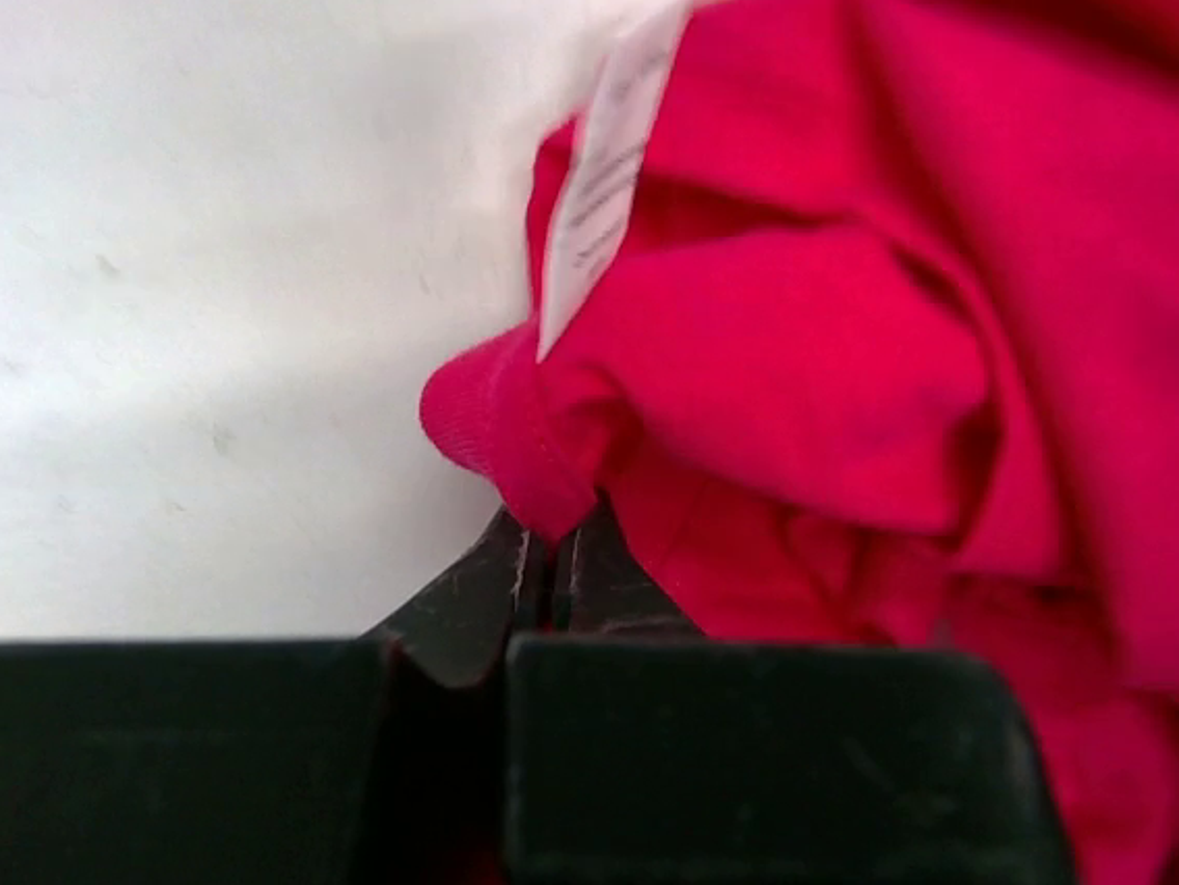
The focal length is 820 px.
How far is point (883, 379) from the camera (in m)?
0.150
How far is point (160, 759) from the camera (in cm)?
3.2
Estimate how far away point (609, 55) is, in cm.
17.4
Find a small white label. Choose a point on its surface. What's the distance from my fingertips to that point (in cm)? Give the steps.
Where the fingertips would meet: pixel (565, 502), depth ≈ 14.9 cm
Small white label: pixel (590, 225), depth ≈ 15.5 cm
Ahead = object depth - fingertip depth = 15.5 - 14.9 = 0.6 cm
Right of the fingertips ≈ 0.5 cm
Down from the fingertips ≈ -5.2 cm
Total distance = √(ahead² + right² + down²) = √(0.6² + 0.5² + (-5.2)²) = 5.3 cm
